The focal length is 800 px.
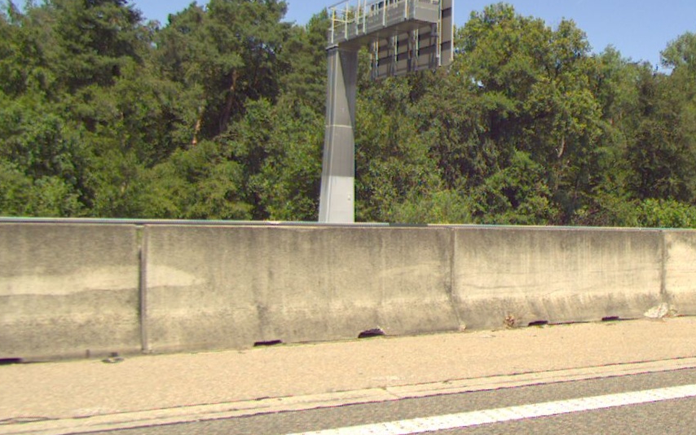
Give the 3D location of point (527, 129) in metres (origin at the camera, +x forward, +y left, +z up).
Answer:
(76.77, -17.57, 8.25)

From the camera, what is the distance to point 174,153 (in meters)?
57.3

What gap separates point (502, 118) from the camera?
75268 mm

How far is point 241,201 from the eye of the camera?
55151 mm

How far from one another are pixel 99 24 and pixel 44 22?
1161 cm

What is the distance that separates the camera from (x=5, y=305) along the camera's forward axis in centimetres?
727

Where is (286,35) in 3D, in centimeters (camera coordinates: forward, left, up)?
(6116, 450, 1315)

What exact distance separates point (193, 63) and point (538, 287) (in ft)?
208

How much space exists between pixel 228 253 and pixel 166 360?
1290 mm

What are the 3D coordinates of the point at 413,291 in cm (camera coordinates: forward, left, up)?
(911, -76, -81)

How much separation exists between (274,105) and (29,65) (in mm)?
16045

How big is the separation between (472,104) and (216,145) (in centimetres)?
2291

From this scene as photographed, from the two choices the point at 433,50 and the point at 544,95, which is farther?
the point at 544,95

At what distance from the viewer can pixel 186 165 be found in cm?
5903

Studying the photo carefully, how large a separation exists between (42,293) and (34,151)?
1771 inches

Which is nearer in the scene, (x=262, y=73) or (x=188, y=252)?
(x=188, y=252)

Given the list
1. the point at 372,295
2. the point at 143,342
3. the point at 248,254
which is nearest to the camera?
the point at 143,342

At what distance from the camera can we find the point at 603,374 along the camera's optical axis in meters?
6.89

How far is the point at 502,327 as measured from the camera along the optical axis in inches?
358

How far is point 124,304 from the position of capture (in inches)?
303

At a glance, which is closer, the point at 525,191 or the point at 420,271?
the point at 420,271

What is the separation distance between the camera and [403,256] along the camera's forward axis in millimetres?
9099

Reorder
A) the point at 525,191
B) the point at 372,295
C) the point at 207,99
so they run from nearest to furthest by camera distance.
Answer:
the point at 372,295, the point at 207,99, the point at 525,191
